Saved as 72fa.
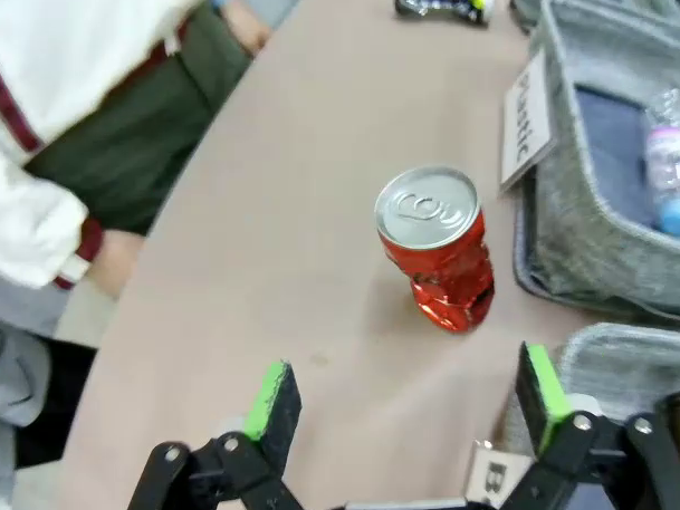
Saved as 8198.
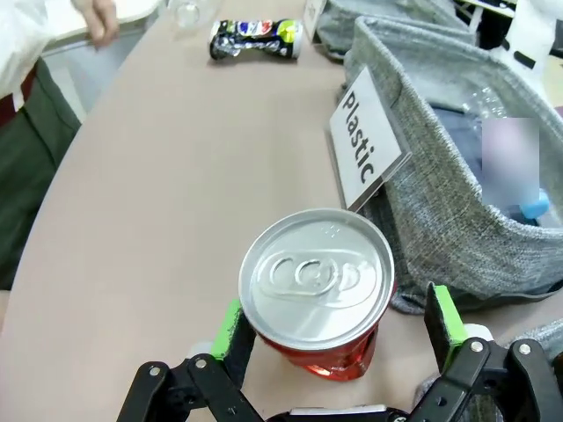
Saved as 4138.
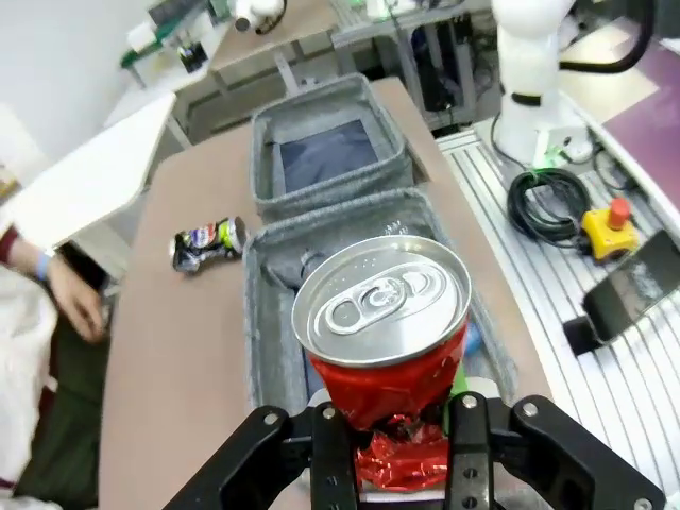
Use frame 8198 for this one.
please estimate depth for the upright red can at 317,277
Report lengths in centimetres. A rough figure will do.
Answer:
The depth is 10 cm.
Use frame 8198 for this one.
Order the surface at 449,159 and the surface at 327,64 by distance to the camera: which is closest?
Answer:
The surface at 449,159, I think.
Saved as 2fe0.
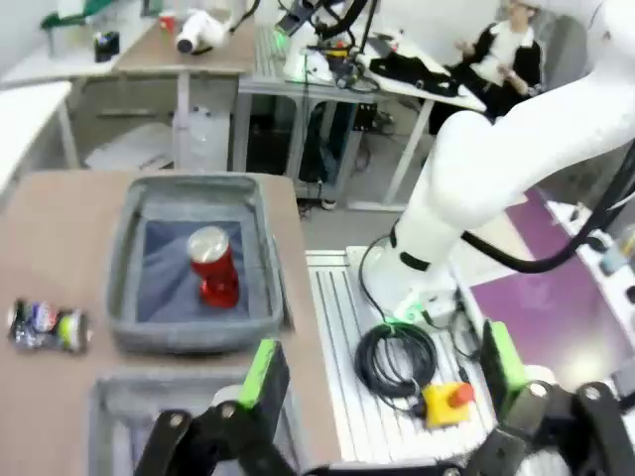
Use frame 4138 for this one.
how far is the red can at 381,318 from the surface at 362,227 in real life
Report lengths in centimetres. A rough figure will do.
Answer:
Somewhere around 38 cm.
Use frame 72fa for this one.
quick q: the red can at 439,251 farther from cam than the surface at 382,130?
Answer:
No
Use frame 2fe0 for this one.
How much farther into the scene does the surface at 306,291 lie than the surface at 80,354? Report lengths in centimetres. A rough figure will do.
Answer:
Estimated 16 cm.
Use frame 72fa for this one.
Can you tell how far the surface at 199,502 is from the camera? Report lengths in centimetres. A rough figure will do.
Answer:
The camera is 9 cm from the surface at 199,502.
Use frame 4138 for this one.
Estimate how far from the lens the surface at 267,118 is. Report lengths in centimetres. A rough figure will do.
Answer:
Somewhere near 69 cm.
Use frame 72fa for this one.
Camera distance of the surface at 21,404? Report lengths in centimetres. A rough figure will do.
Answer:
The depth is 57 cm.
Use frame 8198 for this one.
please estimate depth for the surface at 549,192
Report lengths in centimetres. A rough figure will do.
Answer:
26 cm from the camera.
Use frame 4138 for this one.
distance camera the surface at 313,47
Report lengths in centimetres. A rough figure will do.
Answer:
I'd estimate 280 cm.
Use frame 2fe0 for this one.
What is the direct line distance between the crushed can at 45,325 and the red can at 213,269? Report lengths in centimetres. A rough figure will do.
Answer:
That's roughly 25 cm.
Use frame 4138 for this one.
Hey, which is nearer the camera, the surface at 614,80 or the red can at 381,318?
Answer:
Closer: the red can at 381,318
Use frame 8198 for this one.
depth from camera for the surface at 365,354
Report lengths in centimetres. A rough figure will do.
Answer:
Around 16 cm.
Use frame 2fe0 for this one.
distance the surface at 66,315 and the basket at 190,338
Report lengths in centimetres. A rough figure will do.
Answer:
Somewhere around 18 cm.
